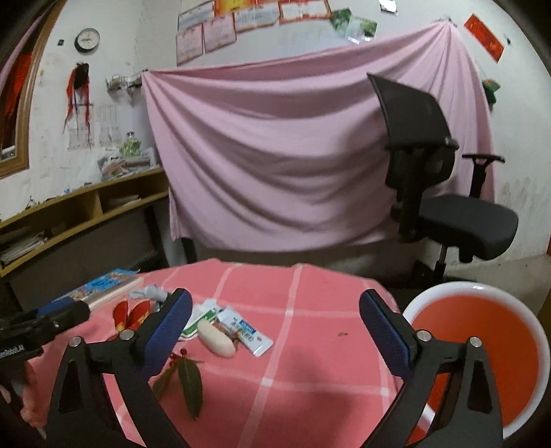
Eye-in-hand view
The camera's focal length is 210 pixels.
Determine whether the surface at x=306, y=248 is positioned at a distance of less than 1700 millimetres from the camera.
Answer: yep
what is distance of the surface at x=200, y=293 to the camera
A rough figure will do.
Answer: 285 millimetres
Of the two, the surface at x=365, y=120 and the surface at x=363, y=226, which one is farther back?
Answer: the surface at x=363, y=226
Report the depth value at the surface at x=333, y=314. A rough figure will do.
Answer: 226 millimetres
